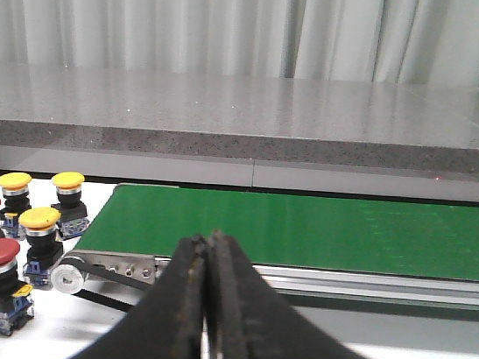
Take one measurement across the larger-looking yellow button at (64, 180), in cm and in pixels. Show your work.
Real size ≈ 3.7 cm
Opposite edges: (52, 180), (83, 180)
Size in the image = 83 - 52 = 31 px
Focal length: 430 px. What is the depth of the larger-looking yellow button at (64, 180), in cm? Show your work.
Depth = focal length × real size / size in the image = 430 × 3.7 / 31 = 51.3 cm
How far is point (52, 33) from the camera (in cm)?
119.7
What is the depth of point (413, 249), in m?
0.397
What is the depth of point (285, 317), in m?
0.076
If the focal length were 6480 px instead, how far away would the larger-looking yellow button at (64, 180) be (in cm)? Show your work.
Depth = focal length × real size / size in the image = 6480 × 3.7 / 31 = 773.4 cm
